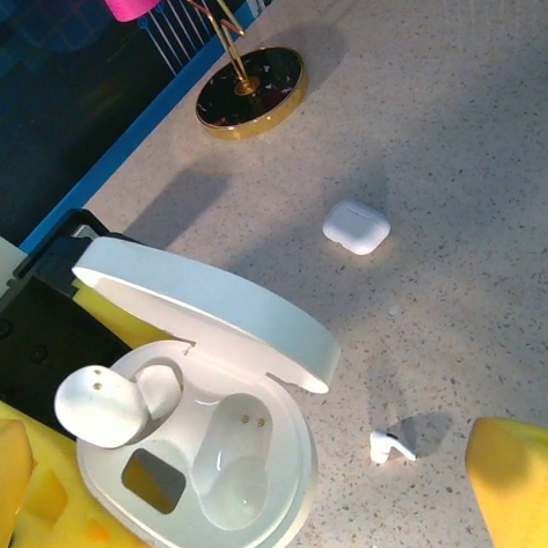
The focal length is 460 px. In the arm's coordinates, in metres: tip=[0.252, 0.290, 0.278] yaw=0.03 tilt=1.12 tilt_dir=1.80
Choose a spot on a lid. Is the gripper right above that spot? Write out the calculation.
Lid: at (204, 305)
Where the gripper would land: (407, 545)
Gap right in the picture ≈ 0.001 m
Gap up in the picture ≈ 0.021 m
Picture right, in the arm's axes = (cos(yaw), sin(yaw)) = (cos(0.03), sin(0.03)) = (1.000, 0.030)
Picture up, in the arm's axes = (-sin(yaw), cos(yaw)) = (-0.030, 1.000)
Move = gap right * picture right + gap up * picture up = 0.001 * (1.000, 0.030) + 0.021 * (-0.030, 1.000) = (0.000, 0.021) m
Goal = tip + move = (0.252, 0.290) + (0.000, 0.021) = (0.252, 0.311) m
Length of the move = sqrt(0.000^2 + 0.021^2) = 0.021 m
Lined up (within 0.02 m)? 0.021 >= 0.02, so no
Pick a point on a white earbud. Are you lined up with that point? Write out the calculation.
White earbud: at (384, 443)
Where the gripper would land: (407, 545)
Gap right in the picture ≈ -0.002 m
Gap up in the picture ≈ 0.061 m
Picture right, in the arm's axes = (cos(yaw), sin(yaw)) = (cos(0.03), sin(0.03)) = (1.000, 0.030)
Picture up, in the arm's axes = (-sin(yaw), cos(yaw)) = (-0.030, 1.000)
Move = gap right * picture right + gap up * picture up = -0.002 * (1.000, 0.030) + 0.061 * (-0.030, 1.000) = (-0.004, 0.061) m
Goal = tip + move = (0.252, 0.290) + (-0.004, 0.061) = (0.248, 0.351) m
Length of the move = sqrt((-0.004)^2 + 0.061^2) = 0.061 m
Lined up (within 0.02 m)? 0.061 >= 0.02, so no
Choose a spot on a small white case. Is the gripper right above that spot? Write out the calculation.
Small white case: at (356, 226)
Where the gripper would land: (407, 545)
Gap right in the picture ≈ 0.009 m, after correcting for the viewing angle (in raw pixels, the point is left of the landing spot)
Gap up in the picture ≈ 0.249 m
Picture right, in the arm's axes = (cos(yaw), sin(yaw)) = (cos(0.03), sin(0.03)) = (1.000, 0.030)
Picture up, in the arm's axes = (-sin(yaw), cos(yaw)) = (-0.030, 1.000)
Move = gap right * picture right + gap up * picture up = 0.009 * (1.000, 0.030) + 0.249 * (-0.030, 1.000) = (0.002, 0.249) m
Goal = tip + move = (0.252, 0.290) + (0.002, 0.249) = (0.254, 0.539) m
Length of the move = sqrt(0.002^2 + 0.249^2) = 0.249 m
Lined up (within 0.02 m)? 0.249 >= 0.02, so no
